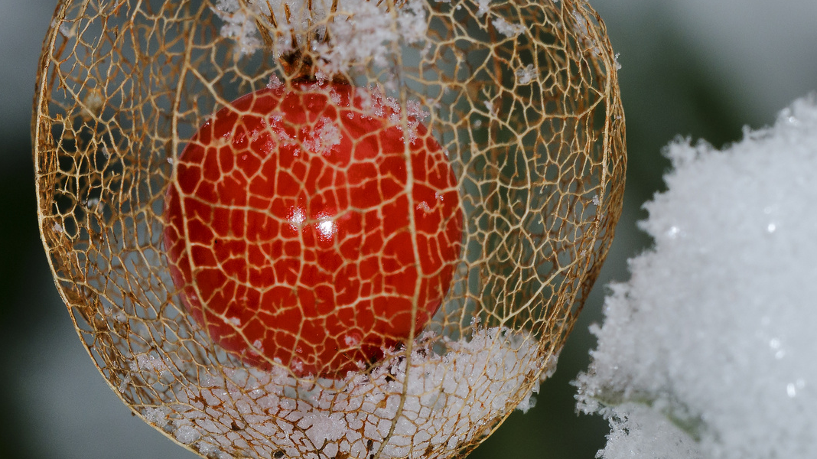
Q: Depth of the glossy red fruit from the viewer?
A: About 6.0cm.
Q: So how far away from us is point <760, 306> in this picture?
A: About 6.7cm.
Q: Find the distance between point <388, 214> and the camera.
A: About 6.0cm.
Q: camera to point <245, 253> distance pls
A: About 6.1cm.
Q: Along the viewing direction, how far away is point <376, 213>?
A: About 6.0cm.
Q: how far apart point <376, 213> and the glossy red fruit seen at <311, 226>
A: About 0.3cm.
